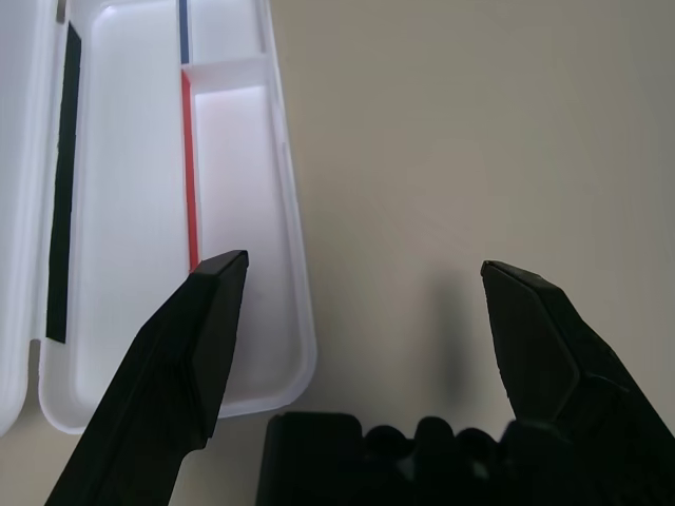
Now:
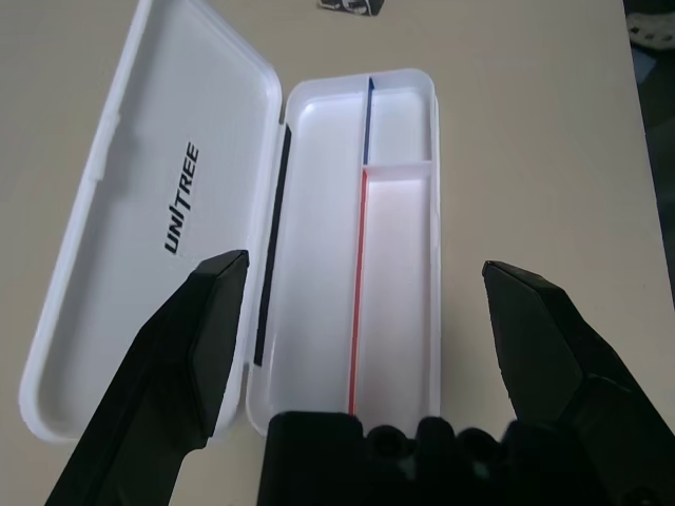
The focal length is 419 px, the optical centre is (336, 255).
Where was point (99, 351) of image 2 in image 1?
out of view
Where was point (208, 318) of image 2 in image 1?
on the gripper
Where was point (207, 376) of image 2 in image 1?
on the gripper
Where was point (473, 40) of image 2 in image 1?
[561, 56]
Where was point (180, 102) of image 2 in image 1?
out of view
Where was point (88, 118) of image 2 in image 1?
out of view
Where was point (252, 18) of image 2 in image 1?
out of view
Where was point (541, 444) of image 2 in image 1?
on the gripper
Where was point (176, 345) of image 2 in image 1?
on the gripper
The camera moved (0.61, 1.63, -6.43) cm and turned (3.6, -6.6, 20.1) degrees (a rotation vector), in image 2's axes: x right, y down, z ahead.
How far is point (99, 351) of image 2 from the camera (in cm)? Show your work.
Same point in image 1: out of view, so can't triangulate
Estimated depth ~ 14.5 cm
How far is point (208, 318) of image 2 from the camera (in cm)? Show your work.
Same point in image 1: it moves with the camera, so can't triangulate
Estimated depth ~ 9.0 cm
